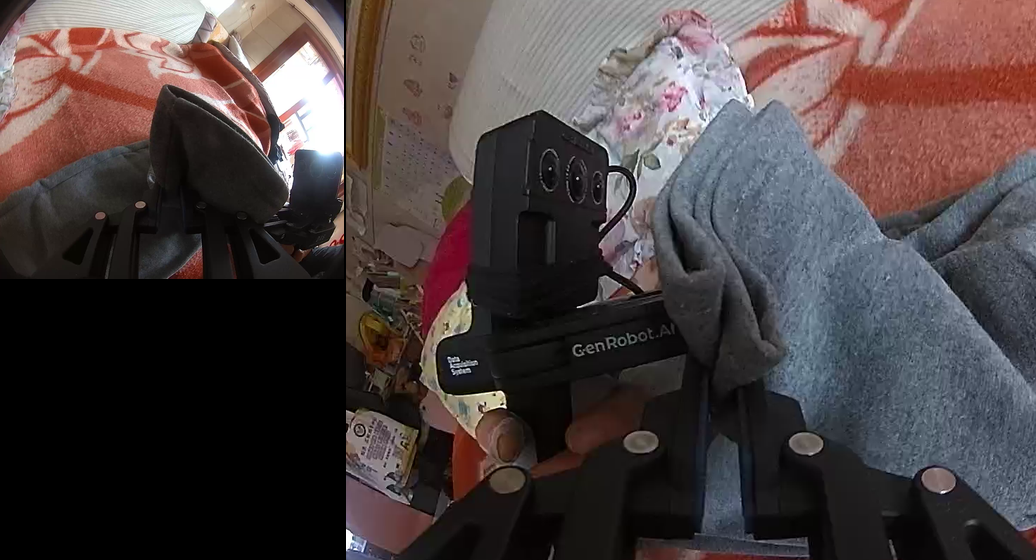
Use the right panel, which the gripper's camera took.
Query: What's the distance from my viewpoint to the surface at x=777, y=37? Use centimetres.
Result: About 47.8 centimetres.
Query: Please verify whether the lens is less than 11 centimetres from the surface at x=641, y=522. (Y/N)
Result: Y
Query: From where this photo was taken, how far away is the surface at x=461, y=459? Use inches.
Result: It's about 30.4 inches away.
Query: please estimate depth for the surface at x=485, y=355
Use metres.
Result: Roughly 0.153 metres.
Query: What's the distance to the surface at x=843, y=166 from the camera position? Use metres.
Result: It's 0.342 metres away.
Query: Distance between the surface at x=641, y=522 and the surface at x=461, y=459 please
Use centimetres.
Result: Approximately 91.9 centimetres.
